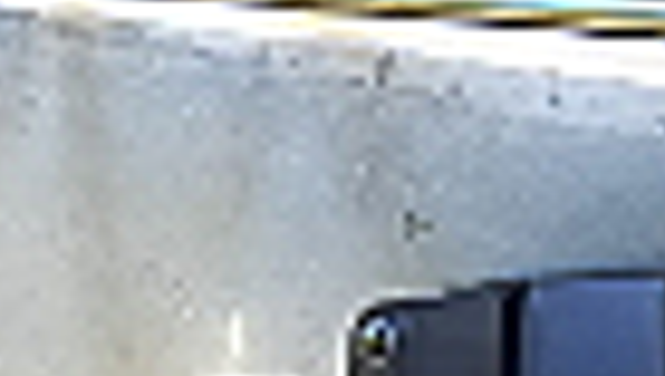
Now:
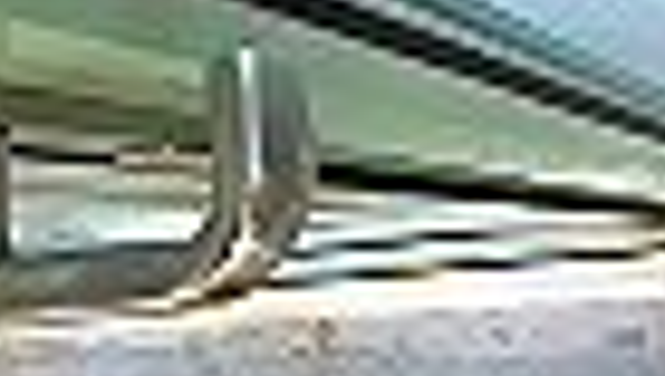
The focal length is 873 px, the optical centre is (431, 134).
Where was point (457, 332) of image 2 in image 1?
[514, 89]
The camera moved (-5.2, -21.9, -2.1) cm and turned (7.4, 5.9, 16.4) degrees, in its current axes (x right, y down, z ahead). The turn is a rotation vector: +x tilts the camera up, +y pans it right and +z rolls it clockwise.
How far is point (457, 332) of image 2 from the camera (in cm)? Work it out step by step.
In image 1: (514, 89)
Lens distortion: small
Without the rotation = (514, 89) rotated by (-7.4, -5.9, -16.4) degrees = (425, 192)
Parallax in y = 192 - 332 = -140 px
Pixels from centre = 192 - 134 = 58 px
Depth = (focal length · move down - pixels from centre · move ahead) / parallax = (873 · (-21.9) - 58 · (-2.1)) / (-140) = (-19118.7 - (-121.8)) / (-140) = -18996.9 / (-140) = 135.7 cm
